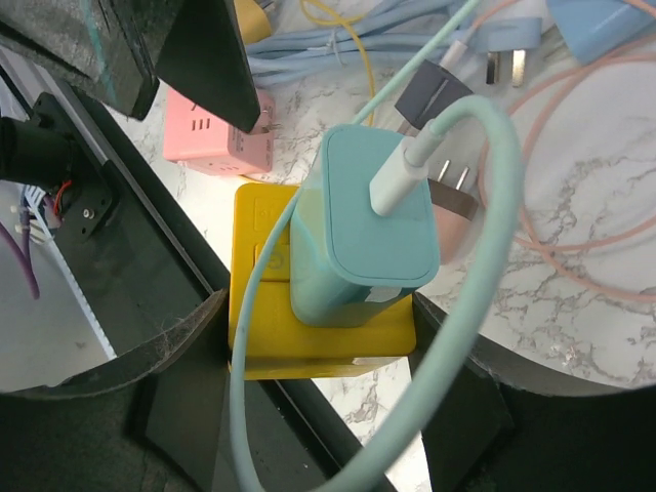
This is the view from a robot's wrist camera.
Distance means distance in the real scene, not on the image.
[request] Any idea how far the spot at (373, 141) is from the spot at (506, 372)? Reply in plain English.
[reply] Just about 60 millimeters.
[request] Measured from the camera, is the spot at (122, 276) farther than the spot at (506, 372)?
[reply] Yes
[request] Work out how far the spot at (390, 163) is from the camera's viewpoint. Reply in plain English.
[reply] It's roughly 86 millimeters from the lens.
[request] Estimate depth: the spot at (516, 366). Reply in plain English.
[reply] 80 millimeters.
